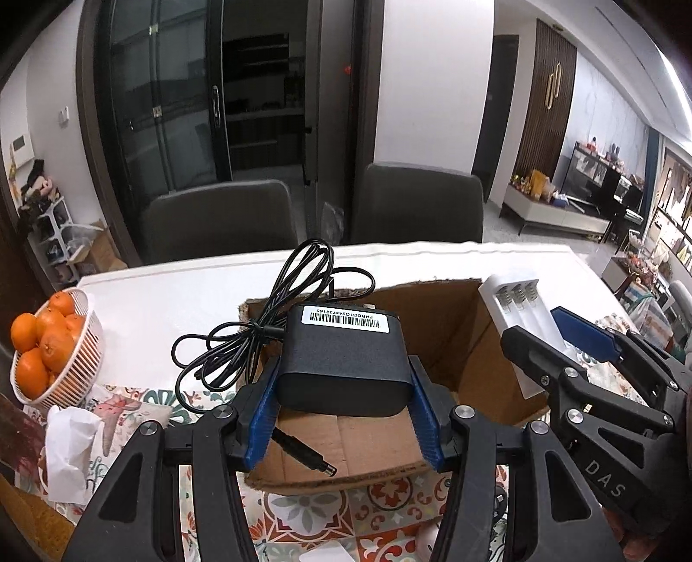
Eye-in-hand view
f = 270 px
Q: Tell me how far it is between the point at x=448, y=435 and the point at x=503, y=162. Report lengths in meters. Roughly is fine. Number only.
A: 2.99
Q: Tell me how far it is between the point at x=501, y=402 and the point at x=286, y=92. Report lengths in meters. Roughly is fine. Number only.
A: 3.20
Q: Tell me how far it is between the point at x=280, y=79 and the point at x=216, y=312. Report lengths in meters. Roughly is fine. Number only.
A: 3.00
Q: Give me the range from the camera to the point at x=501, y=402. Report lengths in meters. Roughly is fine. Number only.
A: 0.22
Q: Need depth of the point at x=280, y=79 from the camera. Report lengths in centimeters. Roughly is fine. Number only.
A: 215
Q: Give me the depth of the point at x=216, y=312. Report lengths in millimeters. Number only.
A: 392
